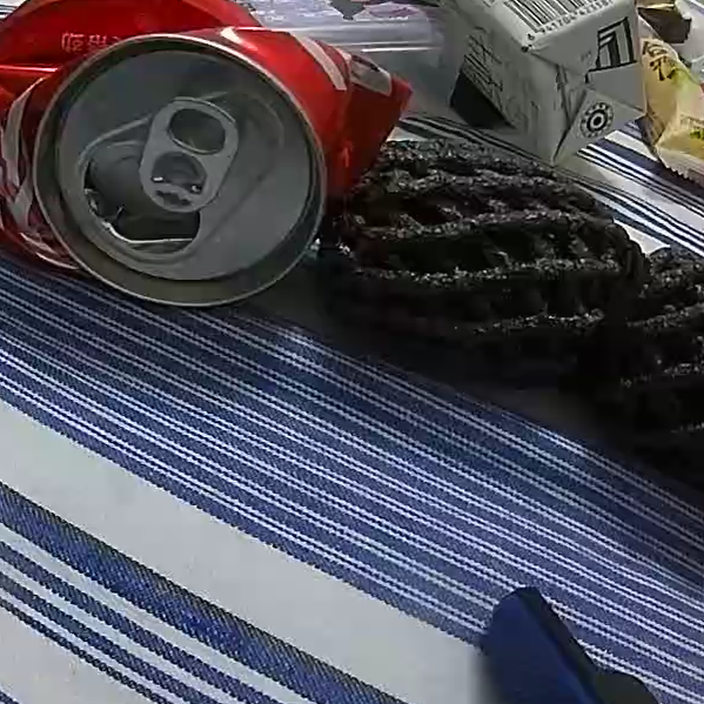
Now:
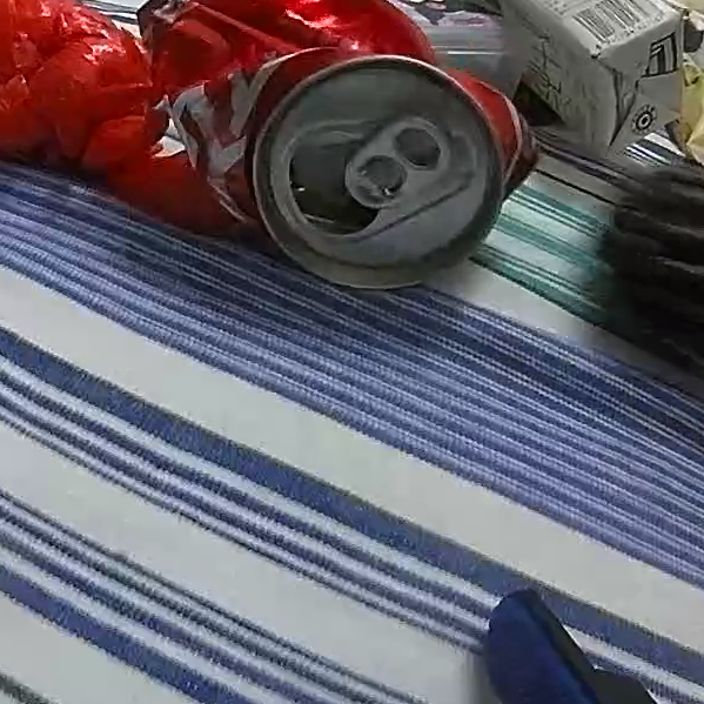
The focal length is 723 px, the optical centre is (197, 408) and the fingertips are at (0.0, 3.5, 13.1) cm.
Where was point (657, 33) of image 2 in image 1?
[605, 19]
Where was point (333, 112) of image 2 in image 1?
[122, 107]
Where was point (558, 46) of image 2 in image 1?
[493, 37]
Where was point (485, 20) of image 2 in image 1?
[415, 12]
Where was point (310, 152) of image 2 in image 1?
[110, 158]
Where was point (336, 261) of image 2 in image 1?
[154, 278]
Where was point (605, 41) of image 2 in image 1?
[540, 30]
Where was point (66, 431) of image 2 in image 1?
out of view
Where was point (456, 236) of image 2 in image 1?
[284, 240]
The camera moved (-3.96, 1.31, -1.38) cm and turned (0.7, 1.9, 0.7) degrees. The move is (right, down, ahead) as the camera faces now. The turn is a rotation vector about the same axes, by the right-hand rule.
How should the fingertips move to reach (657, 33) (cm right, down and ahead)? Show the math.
Same point in image 1: (605, 19)
Lens distortion: too large to triangulate
Depth by eye ~ 16.3 cm
Right of the camera ~ 13.9 cm
Down from the camera ~ -11.3 cm
From the fingertips = (right, down, depth) - fingertips = (13.9, -11.3, 16.3) - (0.0, 3.5, 13.1) = (13.9, -14.8, 3.2) cm
Would closing now pinch that exact spot? no
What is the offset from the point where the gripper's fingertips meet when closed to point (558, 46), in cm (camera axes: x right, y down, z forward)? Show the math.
Same point in image 1: (493, 37)
Lens distortion: too large to triangulate
Depth by eye ~ 18.6 cm
Right of the camera ~ 11.4 cm
Down from the camera ~ -11.4 cm
From the fingertips = (right, down, depth) - fingertips = (11.4, -11.4, 18.6) - (0.0, 3.5, 13.1) = (11.4, -14.9, 5.5) cm
Would closing now pinch that exact spot? no
